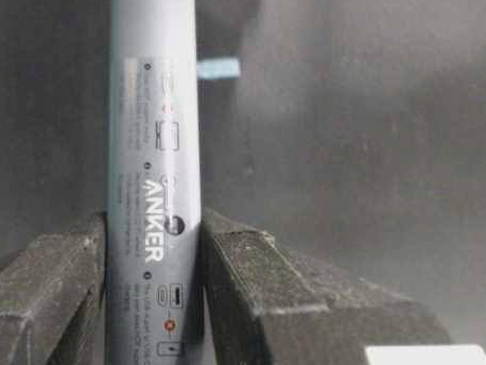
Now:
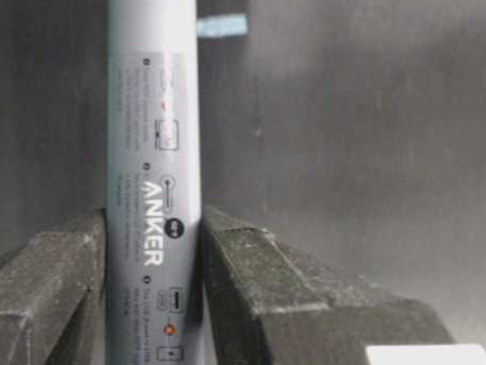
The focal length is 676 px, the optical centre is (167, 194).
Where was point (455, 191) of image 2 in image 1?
[438, 231]
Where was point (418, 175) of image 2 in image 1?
[402, 215]
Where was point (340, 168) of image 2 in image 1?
[327, 205]
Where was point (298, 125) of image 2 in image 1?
[288, 162]
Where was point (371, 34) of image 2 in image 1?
[360, 78]
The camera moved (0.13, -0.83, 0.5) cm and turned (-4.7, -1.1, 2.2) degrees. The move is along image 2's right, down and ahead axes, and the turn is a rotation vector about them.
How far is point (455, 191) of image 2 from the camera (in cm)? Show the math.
Match in image 1: (438, 231)
Lens distortion: small
With the camera's turn undone = (438, 231) rotated by (4.7, 1.1, -2.2) degrees = (453, 165)
Shift in y = 165 - 191 = -26 px
Pixels from centre = 165 - 194 = -29 px
Depth = (focal length × move down - pixels from centre × move ahead) / shift = (676 × (-0.83) - (-29) × 0.5) / (-26) = (-561.08 - (-14.5)) / (-26) = -546.58 / (-26) = 21.0 cm
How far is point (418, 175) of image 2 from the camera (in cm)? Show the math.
Match in image 1: (402, 215)
Lens distortion: small
With the camera's turn undone = (402, 215) rotated by (4.7, 1.1, -2.2) degrees = (417, 150)
Shift in y = 150 - 175 = -25 px
Pixels from centre = 150 - 194 = -44 px
Depth = (focal length × move down - pixels from centre × move ahead) / shift = (676 × (-0.83) - (-44) × 0.5) / (-25) = (-561.08 - (-22)) / (-25) = -539.08 / (-25) = 21.6 cm
